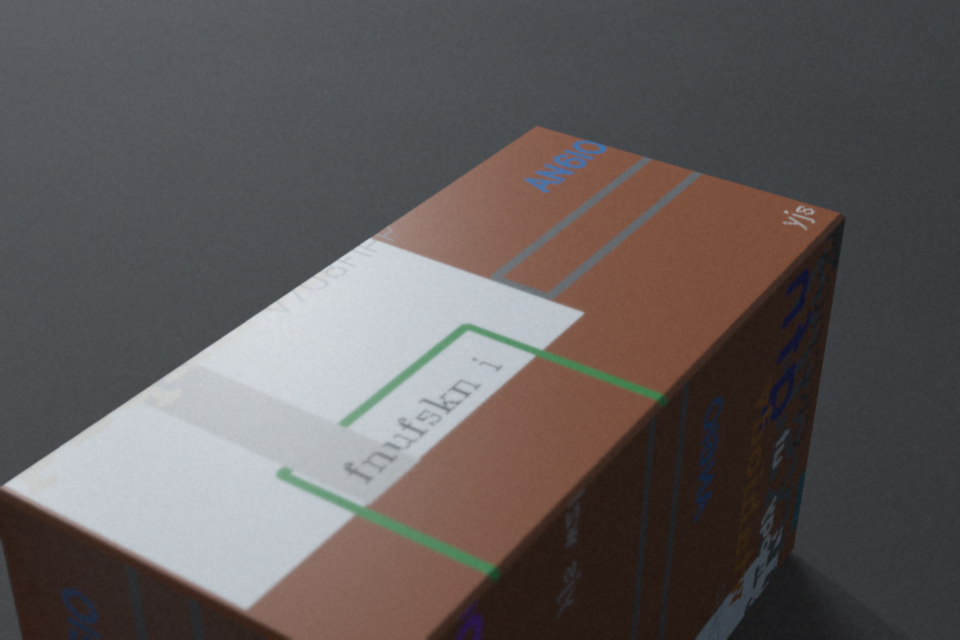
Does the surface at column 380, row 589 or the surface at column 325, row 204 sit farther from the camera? the surface at column 325, row 204
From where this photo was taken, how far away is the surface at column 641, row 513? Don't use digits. twenty centimetres
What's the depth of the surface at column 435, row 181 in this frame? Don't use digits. forty centimetres
